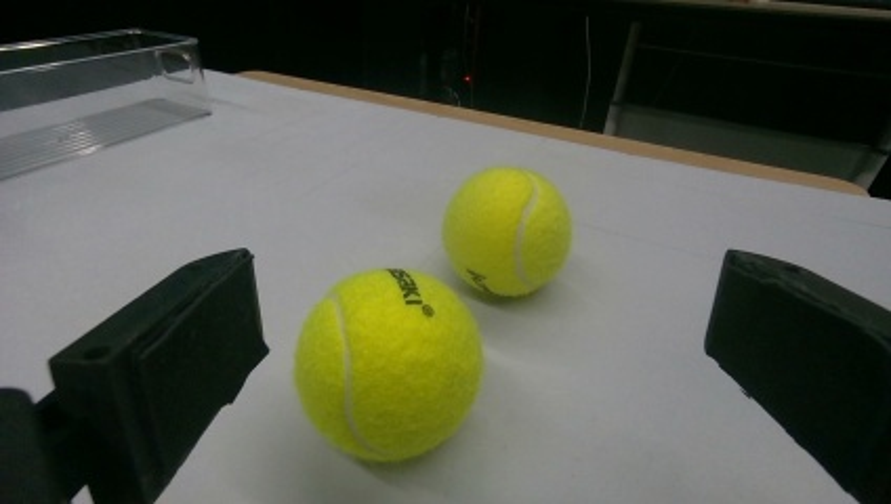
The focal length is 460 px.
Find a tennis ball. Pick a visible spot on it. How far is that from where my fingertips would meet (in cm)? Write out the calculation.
Where the fingertips would meet: pixel (480, 278), depth ≈ 11.2 cm
Tennis ball: pixel (387, 360), depth ≈ 13.6 cm
Ahead = object depth - fingertip depth = 13.6 - 11.2 = 2.4 cm
Right of the fingertips ≈ -2.6 cm
Down from the fingertips ≈ 2.6 cm
Total distance = √(ahead² + right² + down²) = √(2.4² + (-2.6)² + 2.6²) = 4.4 cm
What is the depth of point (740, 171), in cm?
42.9
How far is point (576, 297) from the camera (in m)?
0.248
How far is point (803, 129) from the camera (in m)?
1.263
